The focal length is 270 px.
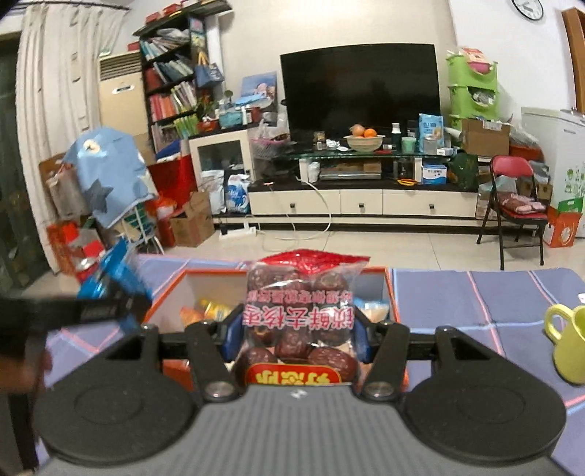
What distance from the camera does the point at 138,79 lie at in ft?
5.856

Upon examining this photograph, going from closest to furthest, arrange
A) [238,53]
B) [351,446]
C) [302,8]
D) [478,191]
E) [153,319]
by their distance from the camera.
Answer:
[351,446] < [153,319] < [478,191] < [302,8] < [238,53]

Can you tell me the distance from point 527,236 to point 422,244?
2.581ft

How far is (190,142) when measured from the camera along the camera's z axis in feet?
5.669

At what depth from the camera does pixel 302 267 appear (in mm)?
131

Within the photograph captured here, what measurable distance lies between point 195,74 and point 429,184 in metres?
1.839

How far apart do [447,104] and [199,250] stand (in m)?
2.027

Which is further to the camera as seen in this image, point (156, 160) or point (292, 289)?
point (156, 160)

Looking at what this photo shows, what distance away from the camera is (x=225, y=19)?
5.641 ft

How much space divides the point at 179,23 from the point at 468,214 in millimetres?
2618

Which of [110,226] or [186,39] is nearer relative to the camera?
[110,226]

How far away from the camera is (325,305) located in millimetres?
116

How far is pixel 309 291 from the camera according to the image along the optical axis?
4.76 inches

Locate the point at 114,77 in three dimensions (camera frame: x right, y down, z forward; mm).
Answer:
(-1641, -1452, 1632)

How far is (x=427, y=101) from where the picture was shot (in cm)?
138.1

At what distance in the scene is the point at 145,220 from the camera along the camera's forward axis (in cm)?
140.4

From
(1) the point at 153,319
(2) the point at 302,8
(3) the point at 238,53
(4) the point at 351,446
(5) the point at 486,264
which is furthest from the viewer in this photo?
(3) the point at 238,53

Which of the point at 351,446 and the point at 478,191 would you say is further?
the point at 478,191

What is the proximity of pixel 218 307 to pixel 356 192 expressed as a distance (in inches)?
48.99

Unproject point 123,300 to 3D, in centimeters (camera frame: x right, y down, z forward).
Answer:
(-12.9, 4.2, 16.3)

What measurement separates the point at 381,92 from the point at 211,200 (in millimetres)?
1320

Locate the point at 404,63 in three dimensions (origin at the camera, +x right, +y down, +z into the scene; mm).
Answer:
(633, -1102, 1318)

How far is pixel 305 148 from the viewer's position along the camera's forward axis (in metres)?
1.654
